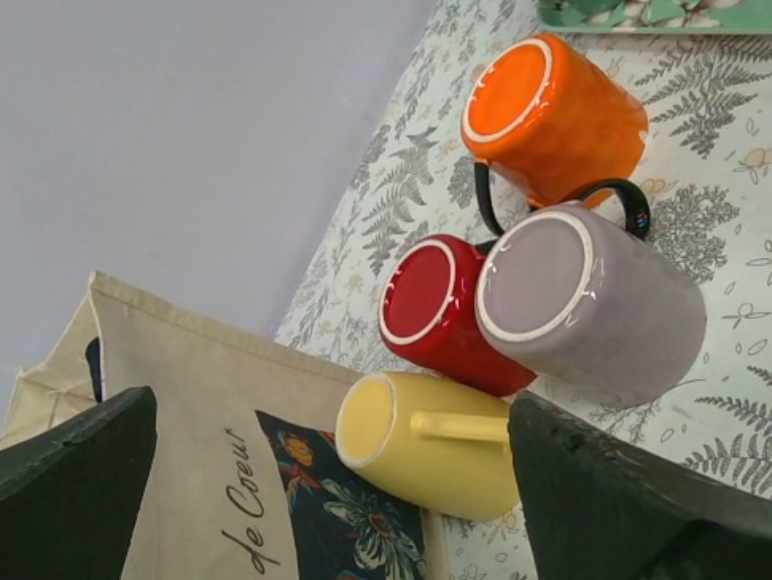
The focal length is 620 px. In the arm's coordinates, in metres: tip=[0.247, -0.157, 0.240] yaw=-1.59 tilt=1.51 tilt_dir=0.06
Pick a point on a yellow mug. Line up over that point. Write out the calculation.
Yellow mug: at (421, 435)
Spot straight below the gripper: (766, 553)
Gap right in the picture ≈ -0.112 m
Gap up in the picture ≈ 0.071 m
Picture right, in the arm's axes = (cos(yaw), sin(yaw)) = (cos(-1.59), sin(-1.59)) = (-0.019, -1.000)
Picture up, in the arm's axes = (-sin(yaw), cos(yaw)) = (1.000, -0.019)
Move = gap right × picture right + gap up × picture up = -0.112 × (-0.019, -1.000) + 0.071 × (1.000, -0.019) = (0.073, 0.111) m
Target = tip + move = (0.247, -0.157) + (0.073, 0.111) = (0.320, -0.046) m
Length of the move = √(0.073² + 0.111²) = 0.133 m
Lined up before the move (within 0.02 m)? 0.133 ≥ 0.02, so no
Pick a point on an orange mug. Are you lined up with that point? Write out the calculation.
Orange mug: at (548, 123)
Spot straight below the gripper: (766, 553)
Gap right in the picture ≈ -0.002 m
Gap up in the picture ≈ 0.229 m
Picture right, in the arm's axes = (cos(yaw), sin(yaw)) = (cos(-1.59), sin(-1.59)) = (-0.019, -1.000)
Picture up, in the arm's axes = (-sin(yaw), cos(yaw)) = (1.000, -0.019)
Move = gap right × picture right + gap up × picture up = -0.002 × (-0.019, -1.000) + 0.229 × (1.000, -0.019) = (0.229, -0.002) m
Target = tip + move = (0.247, -0.157) + (0.229, -0.002) = (0.476, -0.159) m
Length of the move = √(0.229² + (-0.002)²) = 0.229 m
Lined up (within 0.02 m)? 0.229 ≥ 0.02, so no
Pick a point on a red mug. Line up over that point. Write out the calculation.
Red mug: at (427, 303)
Spot straight below the gripper: (766, 553)
Gap right in the picture ≈ -0.101 m
Gap up in the picture ≈ 0.152 m
Picture right, in the arm's axes = (cos(yaw), sin(yaw)) = (cos(-1.59), sin(-1.59)) = (-0.019, -1.000)
Picture up, in the arm's axes = (-sin(yaw), cos(yaw)) = (1.000, -0.019)
Move = gap right × picture right + gap up × picture up = -0.101 × (-0.019, -1.000) + 0.152 × (1.000, -0.019) = (0.154, 0.098) m
Target = tip + move = (0.247, -0.157) + (0.154, 0.098) = (0.401, -0.059) m
Length of the move = √(0.154² + 0.098²) = 0.183 m
Lined up before the move (within 0.02 m)? 0.183 ≥ 0.02, so no
